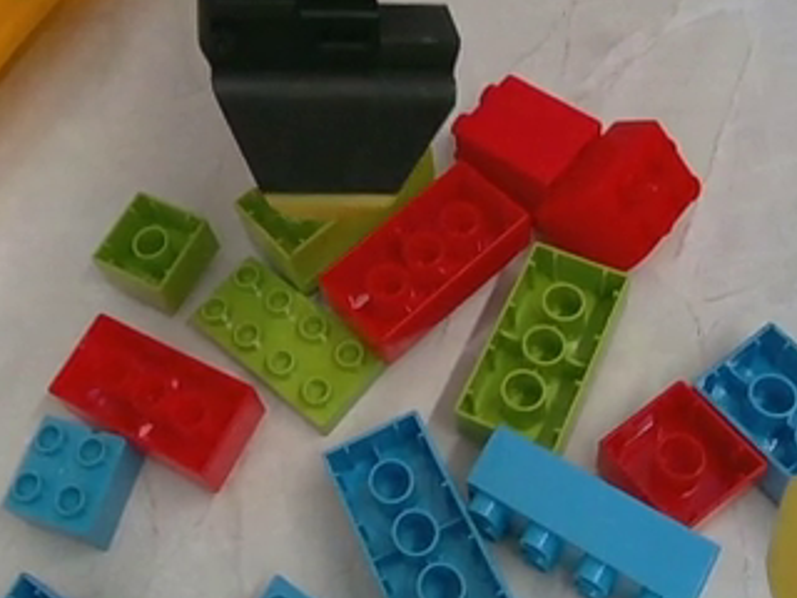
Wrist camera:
If the blue brick at 442,581 and the blue square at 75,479 swapped places, would the blue brick at 442,581 end up farther left in the picture?
Yes

If the blue square rolls and bumps the blue brick at 442,581, does the blue brick at 442,581 get pushed right or left as the camera sees it?
Right

If the photo were a map with north at the top, would the blue square be north of the blue brick at 442,581?
Yes

